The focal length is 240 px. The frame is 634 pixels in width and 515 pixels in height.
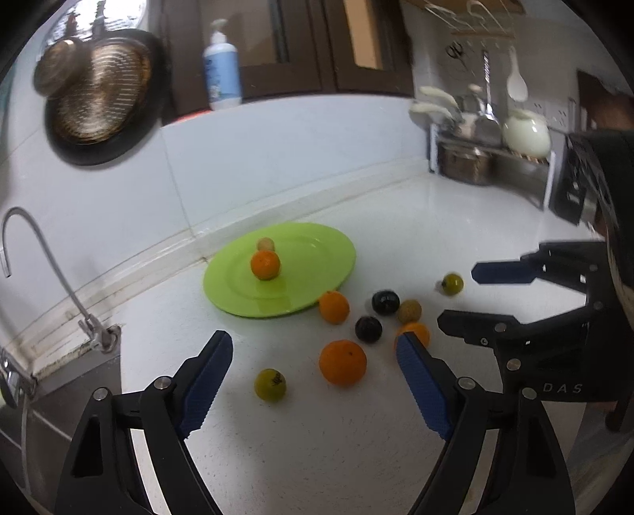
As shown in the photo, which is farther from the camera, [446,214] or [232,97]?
[446,214]

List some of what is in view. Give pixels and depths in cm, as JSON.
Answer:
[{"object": "dish rack", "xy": [495, 158], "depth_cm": 50.8}]

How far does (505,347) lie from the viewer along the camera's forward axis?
0.083 m

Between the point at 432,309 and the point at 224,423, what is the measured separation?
0.791 ft

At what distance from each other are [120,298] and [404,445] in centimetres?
45.6

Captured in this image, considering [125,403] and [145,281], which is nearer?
[125,403]

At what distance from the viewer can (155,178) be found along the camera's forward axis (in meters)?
0.304

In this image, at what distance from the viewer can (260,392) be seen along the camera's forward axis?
0.176 meters

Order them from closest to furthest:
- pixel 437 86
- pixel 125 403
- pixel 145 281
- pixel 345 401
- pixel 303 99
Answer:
pixel 125 403
pixel 345 401
pixel 145 281
pixel 303 99
pixel 437 86

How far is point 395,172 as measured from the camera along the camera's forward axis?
59.4 centimetres

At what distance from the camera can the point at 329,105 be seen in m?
0.416

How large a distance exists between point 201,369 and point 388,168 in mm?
629

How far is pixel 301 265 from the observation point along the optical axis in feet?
1.119

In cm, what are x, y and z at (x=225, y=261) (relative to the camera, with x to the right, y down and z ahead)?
(-13.6, -1.2, 35.6)

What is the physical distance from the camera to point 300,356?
8.87 inches

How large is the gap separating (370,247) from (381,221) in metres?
0.096

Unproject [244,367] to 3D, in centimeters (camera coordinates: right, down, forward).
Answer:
(-6.9, 9.7, 22.0)

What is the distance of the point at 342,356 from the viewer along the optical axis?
0.601ft
